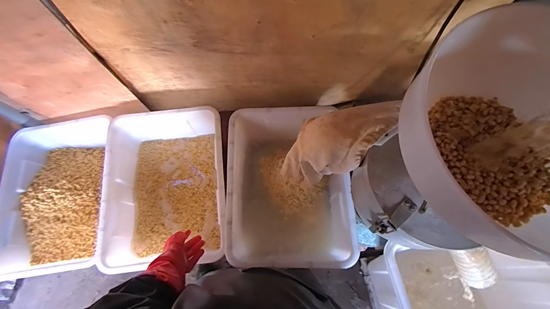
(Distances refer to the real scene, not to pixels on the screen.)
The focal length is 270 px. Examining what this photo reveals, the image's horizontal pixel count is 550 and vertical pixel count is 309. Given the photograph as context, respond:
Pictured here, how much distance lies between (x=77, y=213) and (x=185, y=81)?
26.10 inches

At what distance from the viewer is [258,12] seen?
0.708 meters

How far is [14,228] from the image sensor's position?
102.5cm

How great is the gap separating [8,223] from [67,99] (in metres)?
0.524

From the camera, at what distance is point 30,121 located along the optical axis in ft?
3.607

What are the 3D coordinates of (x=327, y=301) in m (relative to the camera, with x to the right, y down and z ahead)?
(0.105, 0.296, 0.534)

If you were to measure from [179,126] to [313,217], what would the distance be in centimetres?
67.7

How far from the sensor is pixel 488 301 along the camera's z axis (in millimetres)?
1095

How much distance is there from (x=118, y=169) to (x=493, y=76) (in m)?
1.154

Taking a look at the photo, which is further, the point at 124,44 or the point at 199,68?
the point at 199,68

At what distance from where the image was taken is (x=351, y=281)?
1.374m

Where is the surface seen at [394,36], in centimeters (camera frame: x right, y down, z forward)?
(35.1, -34.8, 78.5)

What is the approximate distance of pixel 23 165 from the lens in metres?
1.073

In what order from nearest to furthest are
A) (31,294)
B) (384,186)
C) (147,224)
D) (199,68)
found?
(384,186) → (199,68) → (147,224) → (31,294)

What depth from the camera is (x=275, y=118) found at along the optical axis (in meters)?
1.081

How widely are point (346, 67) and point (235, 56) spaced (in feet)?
1.312

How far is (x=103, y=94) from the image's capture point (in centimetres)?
102.1

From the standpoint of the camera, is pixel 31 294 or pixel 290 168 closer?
pixel 290 168

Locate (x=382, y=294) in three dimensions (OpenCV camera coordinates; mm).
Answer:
(458, 598, 1138)

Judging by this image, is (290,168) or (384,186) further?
(290,168)

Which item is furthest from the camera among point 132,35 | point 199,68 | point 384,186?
point 199,68

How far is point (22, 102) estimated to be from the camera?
39.17 inches

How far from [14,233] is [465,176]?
1449 millimetres
